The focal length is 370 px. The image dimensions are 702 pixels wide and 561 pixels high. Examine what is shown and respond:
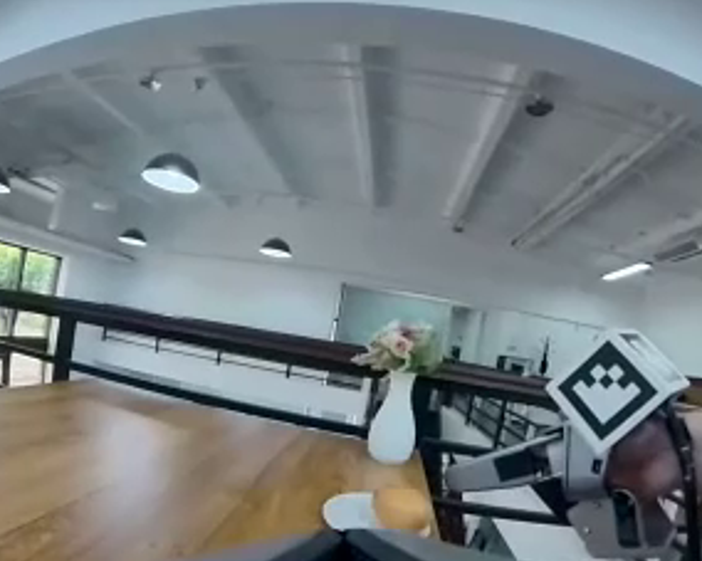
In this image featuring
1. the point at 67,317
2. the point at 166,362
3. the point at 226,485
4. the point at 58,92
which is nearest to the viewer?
the point at 226,485

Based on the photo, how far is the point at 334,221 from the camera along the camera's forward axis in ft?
20.979

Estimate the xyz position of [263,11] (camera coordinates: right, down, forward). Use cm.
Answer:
(-31.5, -103.9, 127.6)

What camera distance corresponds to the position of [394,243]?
6.295m

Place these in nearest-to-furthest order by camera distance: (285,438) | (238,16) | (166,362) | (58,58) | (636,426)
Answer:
(636,426)
(285,438)
(238,16)
(58,58)
(166,362)

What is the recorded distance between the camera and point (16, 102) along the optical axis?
12.430 ft

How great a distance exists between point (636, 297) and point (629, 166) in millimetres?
3416

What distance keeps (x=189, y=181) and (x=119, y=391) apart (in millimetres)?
2659

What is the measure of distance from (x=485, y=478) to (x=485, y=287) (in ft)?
20.208

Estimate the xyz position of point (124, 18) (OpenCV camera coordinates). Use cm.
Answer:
(-95.3, -118.4, 133.4)

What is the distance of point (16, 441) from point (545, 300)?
21.873 ft

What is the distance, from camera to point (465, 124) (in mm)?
4099

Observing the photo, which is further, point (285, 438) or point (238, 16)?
point (238, 16)

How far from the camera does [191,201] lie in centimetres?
645.1

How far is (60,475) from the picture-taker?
390 millimetres

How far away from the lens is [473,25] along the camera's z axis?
121.1 cm

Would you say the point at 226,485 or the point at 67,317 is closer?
the point at 226,485

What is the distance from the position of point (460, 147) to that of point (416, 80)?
120.8cm

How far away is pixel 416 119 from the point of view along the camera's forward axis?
13.806 ft

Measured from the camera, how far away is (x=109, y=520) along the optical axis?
33.2cm

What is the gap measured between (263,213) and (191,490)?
6.292m

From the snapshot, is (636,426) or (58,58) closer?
(636,426)

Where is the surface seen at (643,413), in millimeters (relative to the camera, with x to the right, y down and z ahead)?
(199, 83, 207)
